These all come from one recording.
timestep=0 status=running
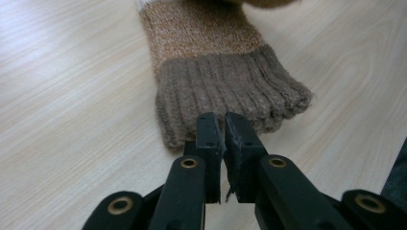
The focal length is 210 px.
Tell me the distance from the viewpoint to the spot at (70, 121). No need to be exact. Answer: Roughly 146mm.
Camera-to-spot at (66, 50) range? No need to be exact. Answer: Roughly 177mm.
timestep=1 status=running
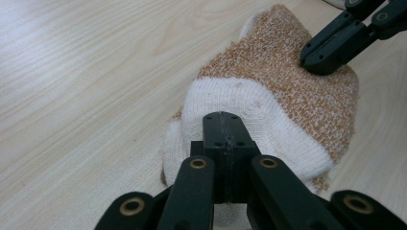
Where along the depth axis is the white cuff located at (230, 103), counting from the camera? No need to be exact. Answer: Roughly 130mm.
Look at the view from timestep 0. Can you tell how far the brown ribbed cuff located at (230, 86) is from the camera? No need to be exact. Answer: Roughly 142mm.
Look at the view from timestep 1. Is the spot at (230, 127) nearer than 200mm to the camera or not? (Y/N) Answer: Y.
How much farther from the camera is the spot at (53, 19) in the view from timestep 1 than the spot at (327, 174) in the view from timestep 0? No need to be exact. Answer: 68mm.
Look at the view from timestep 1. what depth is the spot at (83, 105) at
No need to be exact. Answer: Roughly 169mm.
